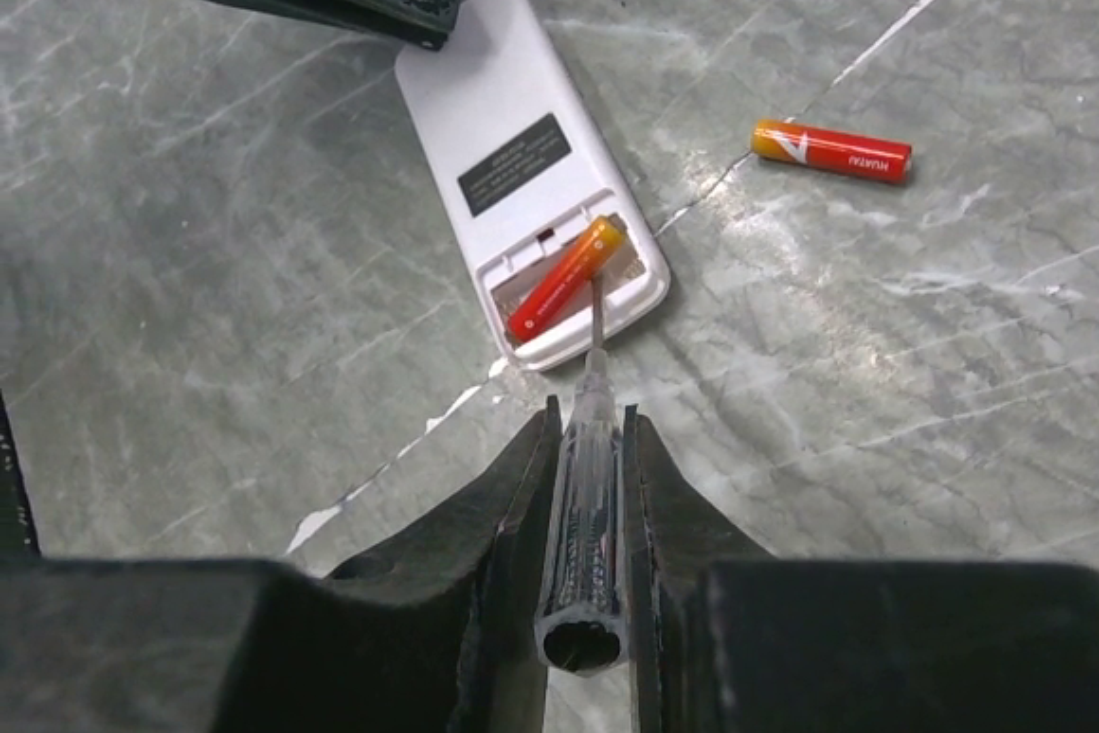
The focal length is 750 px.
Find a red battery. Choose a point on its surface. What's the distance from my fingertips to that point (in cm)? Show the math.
Where the fingertips would meet: pixel (593, 431), depth ≈ 14.9 cm
Red battery: pixel (853, 154), depth ≈ 19.8 cm
Ahead = object depth − fingertip depth = 19.8 − 14.9 = 4.9 cm
Right of the fingertips ≈ 6.8 cm
Down from the fingertips ≈ -6.8 cm
Distance = √(ahead² + right² + down²) = √(4.9² + 6.8² + (-6.8)²) = 10.8 cm
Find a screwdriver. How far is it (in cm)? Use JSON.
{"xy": [578, 616], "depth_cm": 9.7}
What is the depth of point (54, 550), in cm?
28.8
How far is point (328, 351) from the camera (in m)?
0.261
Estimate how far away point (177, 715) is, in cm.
3.0
